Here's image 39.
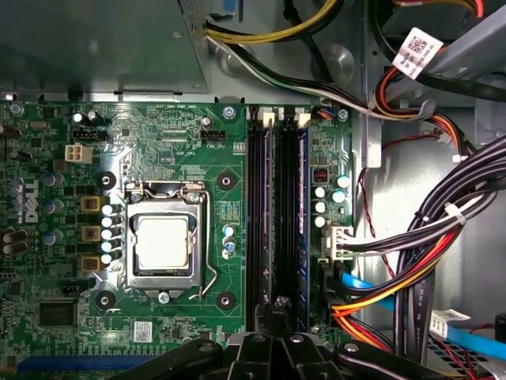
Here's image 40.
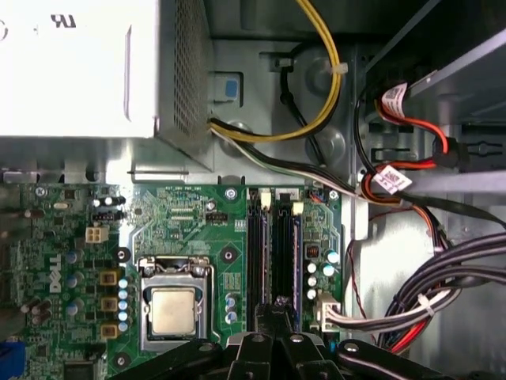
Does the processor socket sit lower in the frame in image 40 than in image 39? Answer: yes
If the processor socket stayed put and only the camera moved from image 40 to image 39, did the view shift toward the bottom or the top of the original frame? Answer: the bottom
